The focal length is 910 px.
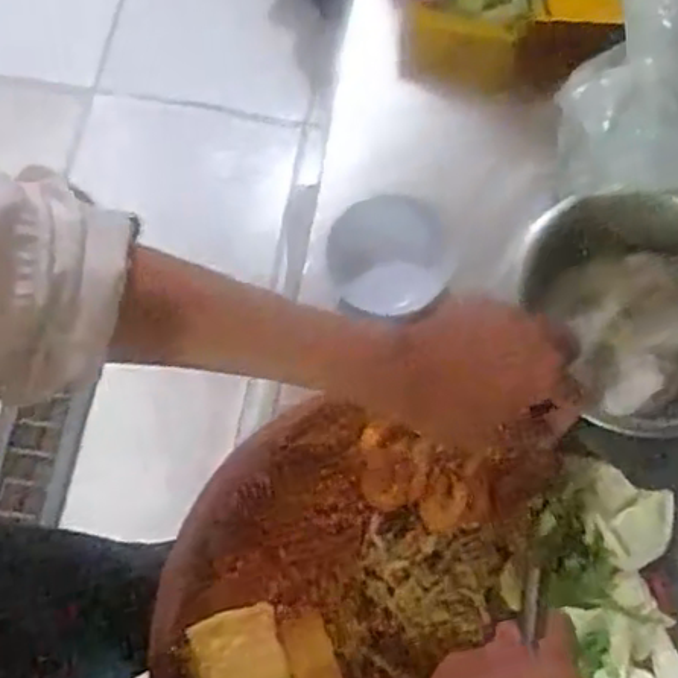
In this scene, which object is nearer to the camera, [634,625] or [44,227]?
[44,227]

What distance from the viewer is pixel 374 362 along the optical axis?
48.7 cm

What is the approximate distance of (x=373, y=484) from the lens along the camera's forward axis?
24.10 inches

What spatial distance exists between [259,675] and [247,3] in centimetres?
158.8

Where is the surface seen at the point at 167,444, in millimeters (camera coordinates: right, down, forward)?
(-286, 178, 1568)

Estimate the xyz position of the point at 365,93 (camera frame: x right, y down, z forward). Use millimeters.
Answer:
(22, -204, 758)

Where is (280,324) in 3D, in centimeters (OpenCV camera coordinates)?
(-2.9, -0.7, 45.6)

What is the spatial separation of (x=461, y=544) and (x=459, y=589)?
0.029 m

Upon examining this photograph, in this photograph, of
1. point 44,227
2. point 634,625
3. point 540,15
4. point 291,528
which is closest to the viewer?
point 44,227

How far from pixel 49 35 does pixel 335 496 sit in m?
1.837

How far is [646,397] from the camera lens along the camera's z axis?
0.642 metres

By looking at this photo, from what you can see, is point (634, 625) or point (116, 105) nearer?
point (634, 625)

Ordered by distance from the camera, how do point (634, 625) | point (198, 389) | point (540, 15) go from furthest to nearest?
point (198, 389), point (540, 15), point (634, 625)

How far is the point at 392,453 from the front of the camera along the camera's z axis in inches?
23.86

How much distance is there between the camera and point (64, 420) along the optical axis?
1569mm

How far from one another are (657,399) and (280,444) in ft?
0.878

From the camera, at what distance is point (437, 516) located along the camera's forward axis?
1.996ft

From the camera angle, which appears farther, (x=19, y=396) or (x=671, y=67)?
(x=671, y=67)

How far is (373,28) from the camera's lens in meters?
0.749

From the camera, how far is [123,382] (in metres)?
1.547

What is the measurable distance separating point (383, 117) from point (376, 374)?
33.5 cm

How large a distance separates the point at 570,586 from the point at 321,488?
174 mm

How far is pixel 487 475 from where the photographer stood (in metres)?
0.596
